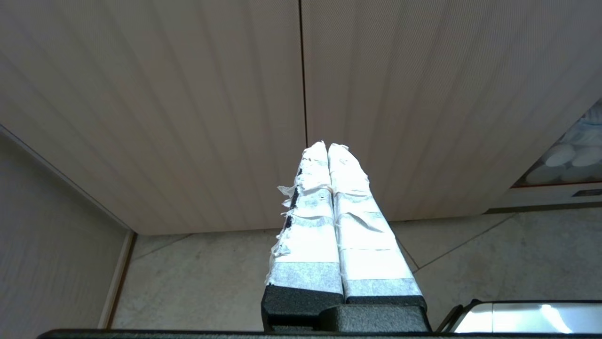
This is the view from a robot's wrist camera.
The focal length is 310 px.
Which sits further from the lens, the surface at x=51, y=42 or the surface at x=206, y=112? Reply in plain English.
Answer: Probably the surface at x=206, y=112.
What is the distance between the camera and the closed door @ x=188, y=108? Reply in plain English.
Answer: 0.391 meters from the camera.
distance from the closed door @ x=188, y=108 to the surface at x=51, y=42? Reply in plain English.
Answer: Somewhere around 0.146 meters.
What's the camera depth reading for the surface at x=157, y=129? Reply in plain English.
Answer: Roughly 0.422 meters.
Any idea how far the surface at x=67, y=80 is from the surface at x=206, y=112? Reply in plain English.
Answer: About 0.157 meters.
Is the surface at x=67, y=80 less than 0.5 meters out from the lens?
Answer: Yes
